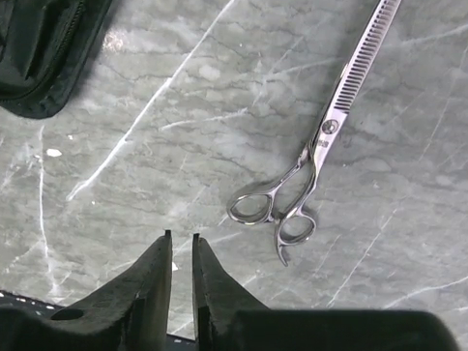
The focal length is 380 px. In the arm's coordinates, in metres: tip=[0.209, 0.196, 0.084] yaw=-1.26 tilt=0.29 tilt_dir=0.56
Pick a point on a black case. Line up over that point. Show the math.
Black case: at (46, 25)
Where the gripper would land: (196, 156)
Error right in the image ≈ -0.066 m
Error up in the image ≈ 0.069 m
Image right, in the arm's axes = (cos(yaw), sin(yaw)) = (cos(-1.26), sin(-1.26)) = (0.306, -0.952)
Image up, in the arm's axes = (-sin(yaw), cos(yaw)) = (0.952, 0.306)
Move = error right * image right + error up * image up = -0.066 * (0.306, -0.952) + 0.069 * (0.952, 0.306) = (0.045, 0.084) m
Target = tip + move = (0.209, 0.196) + (0.045, 0.084) = (0.254, 0.280) m
Distance to move = sqrt(0.045^2 + 0.084^2) = 0.095 m
Already lined up (within 0.02 m)? 0.095 >= 0.02, so no
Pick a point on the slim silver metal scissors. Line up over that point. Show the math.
Slim silver metal scissors: at (354, 73)
Where the gripper would land: (196, 156)
Error right in the image ≈ 0.074 m
Error up in the image ≈ 0.048 m
Image right, in the arm's axes = (cos(yaw), sin(yaw)) = (cos(-1.26), sin(-1.26)) = (0.306, -0.952)
Image up, in the arm's axes = (-sin(yaw), cos(yaw)) = (0.952, 0.306)
Move = error right * image right + error up * image up = 0.074 * (0.306, -0.952) + 0.048 * (0.952, 0.306) = (0.068, -0.056) m
Target = tip + move = (0.209, 0.196) + (0.068, -0.056) = (0.277, 0.140) m
Distance to move = sqrt(0.068^2 + (-0.056)^2) = 0.088 m
Already lined up (within 0.02 m)? 0.088 >= 0.02, so no
